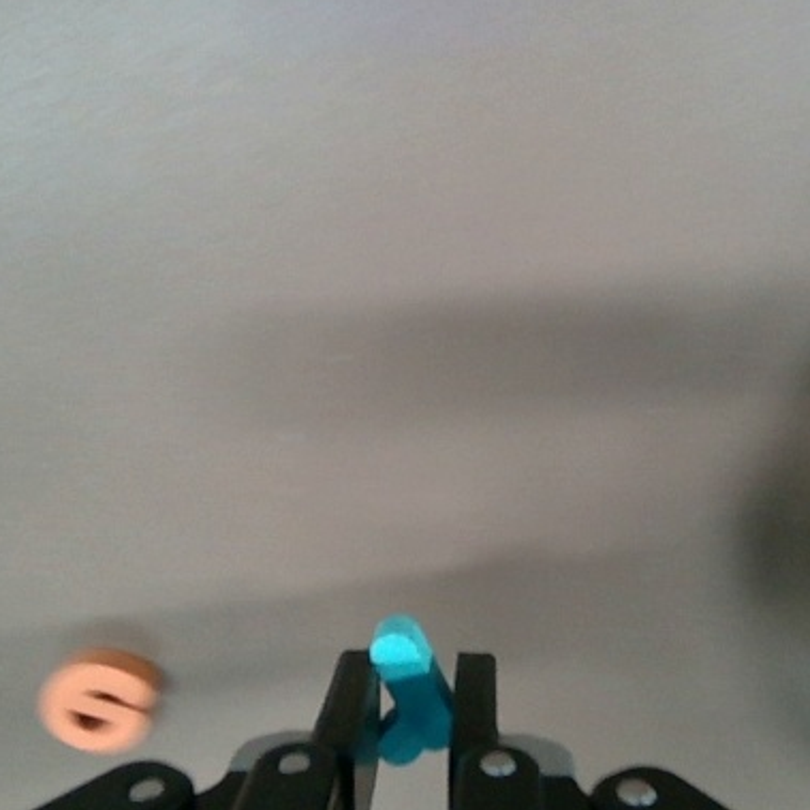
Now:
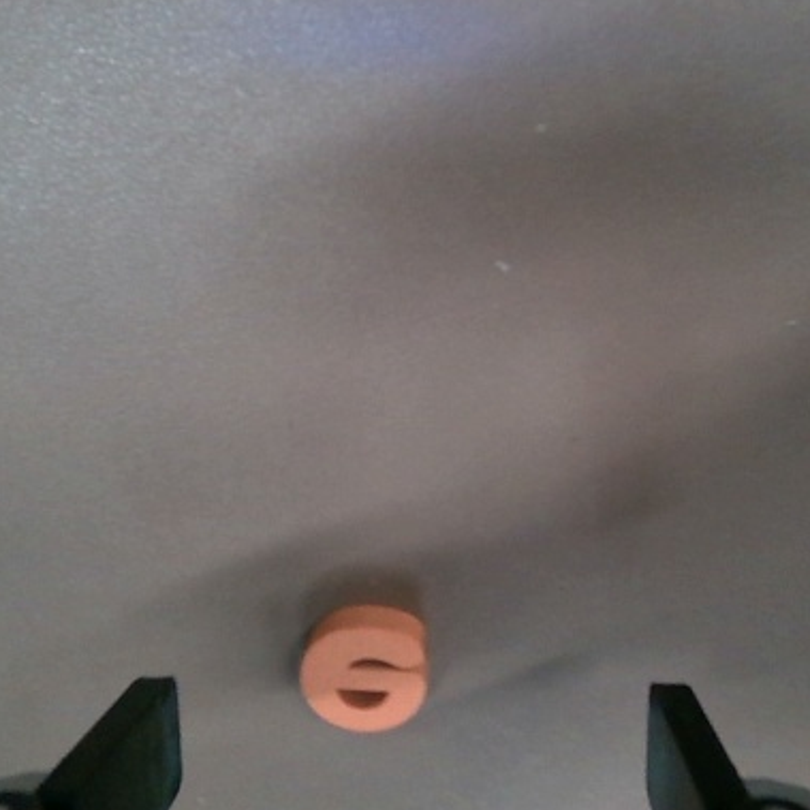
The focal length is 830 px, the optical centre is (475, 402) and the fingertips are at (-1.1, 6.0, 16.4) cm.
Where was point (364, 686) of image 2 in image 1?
[90, 712]
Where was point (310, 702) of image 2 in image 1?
[45, 716]
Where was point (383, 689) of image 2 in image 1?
[106, 717]
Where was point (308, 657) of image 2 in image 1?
[52, 679]
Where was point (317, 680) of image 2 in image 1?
[52, 698]
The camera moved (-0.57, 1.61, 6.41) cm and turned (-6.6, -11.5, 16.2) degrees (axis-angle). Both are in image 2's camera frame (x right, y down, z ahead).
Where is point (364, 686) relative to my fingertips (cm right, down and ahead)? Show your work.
Match in image 1: (90, 712)
Lens distortion: small, but the point shifts too little to triangulate reliably
Estimated depth ≈ 16.4 cm
Right of the camera = (x - centre x) · depth / focal length = (364 - 475) · 16.4 / 830 = -2.2 cm
Down from the camera = (y - centre y) · depth / focal length = (686 - 402) · 16.4 / 830 = 5.6 cm
From the fingertips = (right, down, depth) - fingertips = (-2.2, 5.6, 16.4) - (-1.1, 6.0, 16.4) = (-1.1, -0.4, 0.0) cm
Between the fingers? yes
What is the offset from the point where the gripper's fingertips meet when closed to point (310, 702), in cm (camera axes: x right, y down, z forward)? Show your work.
Match in image 1: (45, 716)
Lens distortion: small, but the point shifts too little to triangulate reliably
Estimated depth ≈ 16.5 cm
Right of the camera = (x - centre x) · depth / focal length = (310 - 475) · 16.5 / 830 = -3.3 cm
Down from the camera = (y - centre y) · depth / focal length = (702 - 402) · 16.5 / 830 = 6.0 cm
From the fingertips = (right, down, depth) - fingertips = (-3.3, 6.0, 16.5) - (-1.1, 6.0, 16.4) = (-2.2, 0.0, 0.1) cm
Between the fingers? maybe
